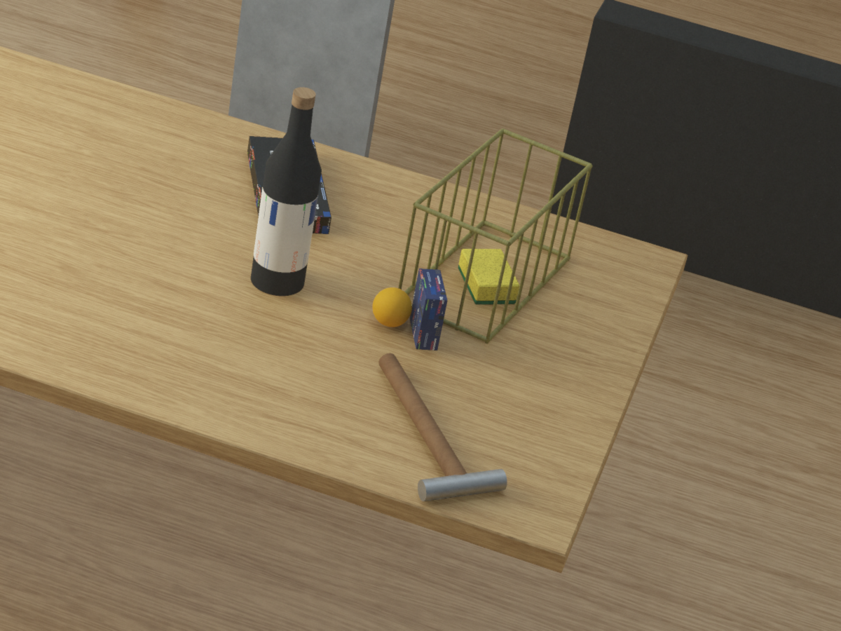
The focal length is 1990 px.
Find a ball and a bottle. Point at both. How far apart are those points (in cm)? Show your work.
Ball: at (392, 307), depth: about 271.5 cm
Bottle: at (288, 205), depth: about 268.5 cm
Offset in the image plane: about 19.6 cm
Depth offset = 271.5 - 268.5 = 3.0 cm
Straight-line distance = sqrt(offset in the image plane^2 + depth offset^2) = sqrt(19.6^2 + 3.0^2) = 19.8 cm
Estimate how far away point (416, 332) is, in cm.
271.8
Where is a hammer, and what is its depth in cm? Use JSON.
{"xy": [438, 444], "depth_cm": 251.3}
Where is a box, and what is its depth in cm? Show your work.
Location: (428, 309)
Edges: (421, 349), (436, 270)
Apparent span = sqrt((436 - 421)^2 + (349 - 270)^2) = 80 px
Physical span: about 11.0 cm
Depth = focal length * physical span / apparent span = 1990 * 11.0 / 80 = 273.6 cm
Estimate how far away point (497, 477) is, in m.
2.476
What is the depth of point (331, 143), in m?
4.241
